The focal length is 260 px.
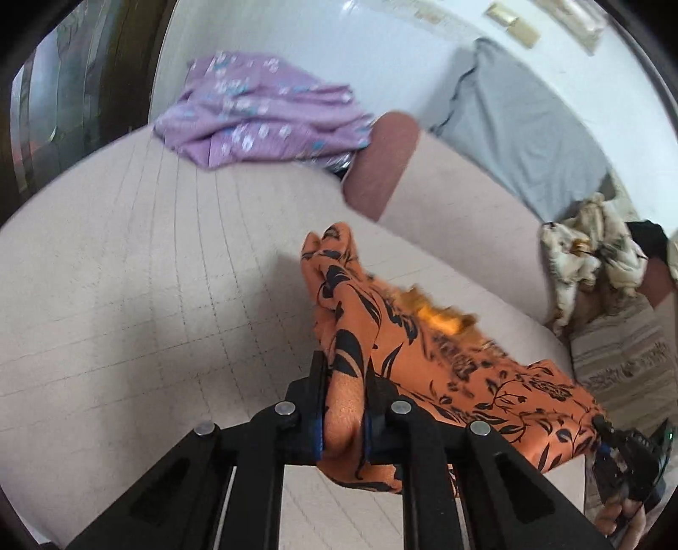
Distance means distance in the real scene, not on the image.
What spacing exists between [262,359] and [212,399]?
0.065 m

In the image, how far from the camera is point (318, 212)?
0.446 m

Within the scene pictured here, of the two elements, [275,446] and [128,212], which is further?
[128,212]

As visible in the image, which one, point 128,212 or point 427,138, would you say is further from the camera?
point 427,138

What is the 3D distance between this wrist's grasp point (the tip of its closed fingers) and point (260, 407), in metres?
0.128

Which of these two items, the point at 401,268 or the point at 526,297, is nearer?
the point at 401,268

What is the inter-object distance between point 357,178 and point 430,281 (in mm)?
268

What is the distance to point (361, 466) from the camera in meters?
0.073

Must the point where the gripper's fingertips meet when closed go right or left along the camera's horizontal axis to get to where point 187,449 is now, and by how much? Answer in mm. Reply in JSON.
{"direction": "left", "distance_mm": 42}

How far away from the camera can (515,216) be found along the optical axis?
522 mm

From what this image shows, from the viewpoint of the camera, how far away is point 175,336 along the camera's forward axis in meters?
0.212

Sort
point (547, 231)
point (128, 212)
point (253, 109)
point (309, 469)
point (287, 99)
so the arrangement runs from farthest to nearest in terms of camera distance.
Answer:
point (547, 231) > point (287, 99) > point (253, 109) > point (128, 212) > point (309, 469)

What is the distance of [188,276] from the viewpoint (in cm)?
25.7

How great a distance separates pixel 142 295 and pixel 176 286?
0.042 meters

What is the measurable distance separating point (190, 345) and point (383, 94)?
2.548 ft

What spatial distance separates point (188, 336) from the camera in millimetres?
219

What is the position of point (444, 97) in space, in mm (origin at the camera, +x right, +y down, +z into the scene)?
(288, -529, 526)

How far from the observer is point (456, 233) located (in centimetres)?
52.8

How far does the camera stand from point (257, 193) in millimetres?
398

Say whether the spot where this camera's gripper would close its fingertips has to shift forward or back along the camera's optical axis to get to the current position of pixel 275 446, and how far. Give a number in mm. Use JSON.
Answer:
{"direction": "back", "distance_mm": 70}

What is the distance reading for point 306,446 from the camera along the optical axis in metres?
0.064

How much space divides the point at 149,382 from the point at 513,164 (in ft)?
2.741

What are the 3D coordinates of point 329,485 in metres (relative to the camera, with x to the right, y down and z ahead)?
(-0.009, 0.176, 0.185)

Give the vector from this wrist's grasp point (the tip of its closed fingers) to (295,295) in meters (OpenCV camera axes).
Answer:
(-0.052, -0.028, 0.177)

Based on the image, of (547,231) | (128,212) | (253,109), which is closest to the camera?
(128,212)

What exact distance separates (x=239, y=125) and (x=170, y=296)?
1.182 ft

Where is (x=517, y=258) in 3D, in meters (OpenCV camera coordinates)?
(0.444, -0.077, 0.535)
